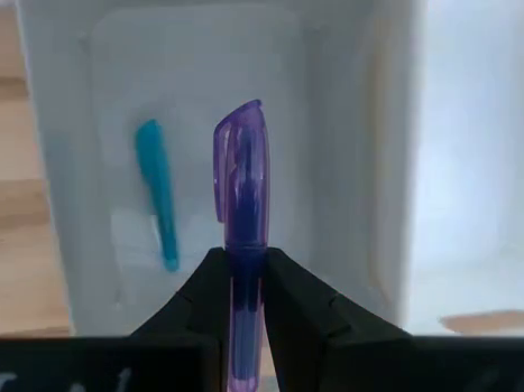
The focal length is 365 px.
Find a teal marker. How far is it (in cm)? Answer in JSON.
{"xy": [157, 191], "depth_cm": 21.3}
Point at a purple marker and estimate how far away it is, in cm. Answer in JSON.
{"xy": [243, 201], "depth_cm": 9.5}
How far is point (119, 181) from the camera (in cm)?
21.2
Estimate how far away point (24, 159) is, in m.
0.20
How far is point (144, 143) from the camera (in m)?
0.21
